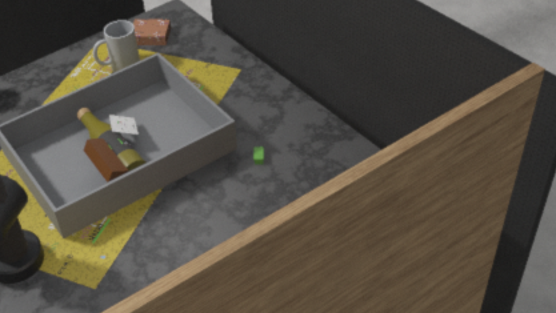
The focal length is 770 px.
I'd like the distance from the camera to the block at (104, 159). [m] Roughly is fine. Reply in plain English.
It's about 1.5 m away.
Depth order question: does the mug at (119, 45) come after the surface at (56, 269) going away from the camera?
Yes
What depth would a depth sensor at the camera report for the box at (152, 32) (m)? Roughly is fine. Reply in plain English.
Roughly 1.9 m.
